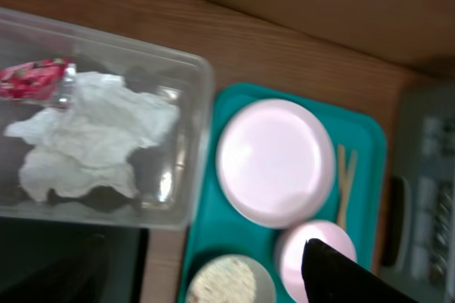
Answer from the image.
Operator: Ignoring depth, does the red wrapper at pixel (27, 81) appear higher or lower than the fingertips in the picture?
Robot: Higher
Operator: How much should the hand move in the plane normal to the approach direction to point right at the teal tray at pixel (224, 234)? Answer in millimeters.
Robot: 25 millimeters right / 210 millimeters down
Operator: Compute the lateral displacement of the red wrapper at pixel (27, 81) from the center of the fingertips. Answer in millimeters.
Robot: 204 millimeters left
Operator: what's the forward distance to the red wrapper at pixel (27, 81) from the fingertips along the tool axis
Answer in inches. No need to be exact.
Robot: 9 inches
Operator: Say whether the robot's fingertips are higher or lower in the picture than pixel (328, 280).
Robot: Higher
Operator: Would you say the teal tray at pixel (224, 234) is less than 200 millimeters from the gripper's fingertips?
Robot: No
